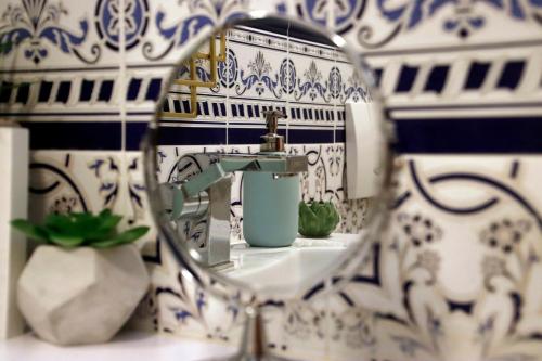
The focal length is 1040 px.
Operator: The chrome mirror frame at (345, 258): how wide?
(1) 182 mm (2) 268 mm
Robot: 1
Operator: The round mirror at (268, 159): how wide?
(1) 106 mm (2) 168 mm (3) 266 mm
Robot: 2
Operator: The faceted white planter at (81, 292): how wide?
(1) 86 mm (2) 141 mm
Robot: 1
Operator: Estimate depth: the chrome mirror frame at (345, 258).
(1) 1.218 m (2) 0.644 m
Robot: 2
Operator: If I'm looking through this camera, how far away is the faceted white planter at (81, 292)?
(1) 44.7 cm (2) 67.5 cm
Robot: 2
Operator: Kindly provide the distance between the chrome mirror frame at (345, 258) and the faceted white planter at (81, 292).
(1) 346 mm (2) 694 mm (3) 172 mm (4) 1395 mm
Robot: 3
